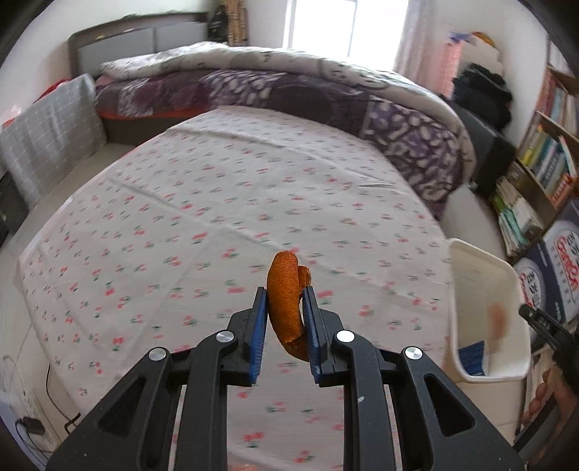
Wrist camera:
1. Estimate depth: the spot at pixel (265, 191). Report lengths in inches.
About 12.2 in.
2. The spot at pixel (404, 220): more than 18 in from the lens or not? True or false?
False.
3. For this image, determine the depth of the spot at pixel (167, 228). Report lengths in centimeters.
About 25.5 cm.
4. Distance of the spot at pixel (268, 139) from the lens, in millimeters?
About 392 mm.
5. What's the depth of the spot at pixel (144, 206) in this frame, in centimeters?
About 27.4 cm.
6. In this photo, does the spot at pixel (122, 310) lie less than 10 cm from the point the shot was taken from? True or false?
False.
